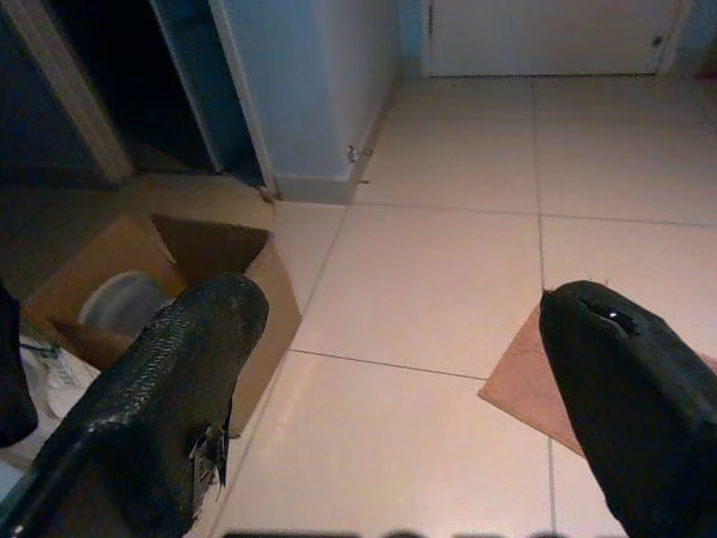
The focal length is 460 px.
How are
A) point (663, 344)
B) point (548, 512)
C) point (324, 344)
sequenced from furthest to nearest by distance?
point (324, 344) → point (548, 512) → point (663, 344)

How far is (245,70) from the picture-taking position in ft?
3.868

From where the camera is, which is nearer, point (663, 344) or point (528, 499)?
point (663, 344)

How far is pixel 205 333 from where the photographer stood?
0.073 meters

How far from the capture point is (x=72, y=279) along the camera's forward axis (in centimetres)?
88.6

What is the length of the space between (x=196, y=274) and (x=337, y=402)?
454 millimetres

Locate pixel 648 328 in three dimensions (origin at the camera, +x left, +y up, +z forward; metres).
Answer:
(-0.045, -0.010, 0.072)

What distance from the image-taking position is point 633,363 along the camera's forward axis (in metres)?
0.069

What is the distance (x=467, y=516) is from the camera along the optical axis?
2.410 feet

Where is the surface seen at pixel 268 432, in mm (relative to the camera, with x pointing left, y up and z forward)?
(181, -315, 874)

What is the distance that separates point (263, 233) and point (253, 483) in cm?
45.4

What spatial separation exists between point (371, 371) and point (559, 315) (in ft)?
2.828

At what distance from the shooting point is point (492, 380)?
0.901 metres

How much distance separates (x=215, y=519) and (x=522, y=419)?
0.569 m

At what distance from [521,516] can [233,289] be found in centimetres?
79.6

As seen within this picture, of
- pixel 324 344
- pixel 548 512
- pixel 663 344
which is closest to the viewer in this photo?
pixel 663 344

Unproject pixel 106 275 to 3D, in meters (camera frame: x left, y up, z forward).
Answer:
(0.531, -0.015, 0.943)

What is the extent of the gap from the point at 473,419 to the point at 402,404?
0.133 m

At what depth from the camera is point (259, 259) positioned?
857 mm

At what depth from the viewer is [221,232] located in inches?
36.33

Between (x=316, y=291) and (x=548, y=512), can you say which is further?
(x=316, y=291)

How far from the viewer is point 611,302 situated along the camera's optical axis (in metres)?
0.080

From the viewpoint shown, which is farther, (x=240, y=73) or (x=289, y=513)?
(x=240, y=73)
